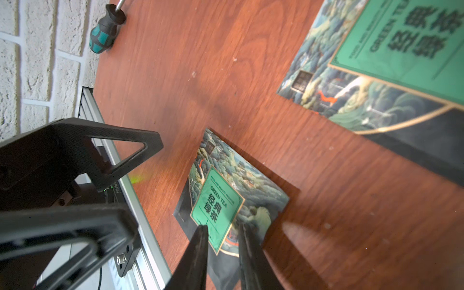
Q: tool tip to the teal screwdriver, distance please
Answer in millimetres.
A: Approximately 330 millimetres
